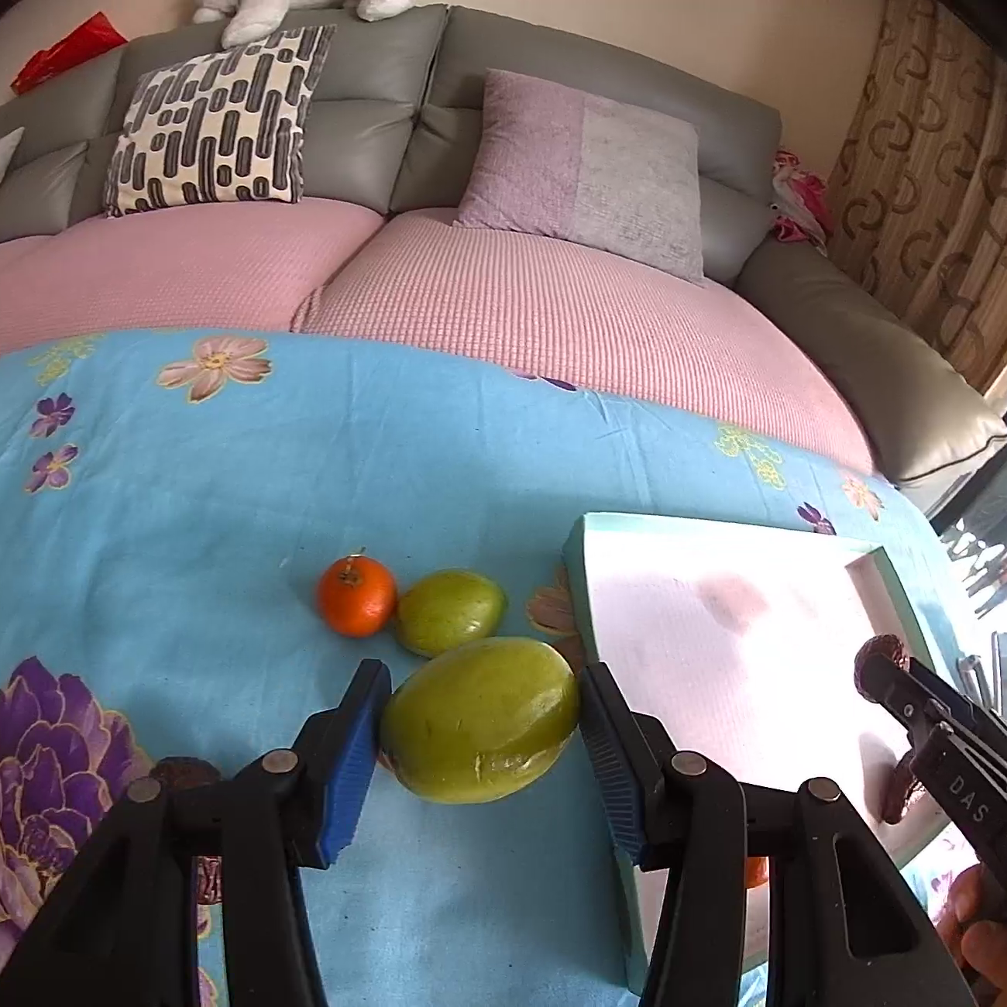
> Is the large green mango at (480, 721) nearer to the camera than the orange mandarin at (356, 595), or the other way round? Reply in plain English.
For the orange mandarin at (356, 595) versus the large green mango at (480, 721), closer to the camera is the large green mango.
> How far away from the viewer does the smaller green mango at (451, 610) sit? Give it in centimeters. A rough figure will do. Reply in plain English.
Measured from the camera, the smaller green mango at (451, 610) is 19 centimeters away.
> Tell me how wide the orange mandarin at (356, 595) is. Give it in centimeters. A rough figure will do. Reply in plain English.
The real width of the orange mandarin at (356, 595) is roughly 4 centimeters.
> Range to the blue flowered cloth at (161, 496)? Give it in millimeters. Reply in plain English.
The blue flowered cloth at (161, 496) lies at roughly 216 millimeters from the camera.
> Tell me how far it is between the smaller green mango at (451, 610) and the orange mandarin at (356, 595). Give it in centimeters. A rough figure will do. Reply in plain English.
Measured point to point, the smaller green mango at (451, 610) and the orange mandarin at (356, 595) are 4 centimeters apart.
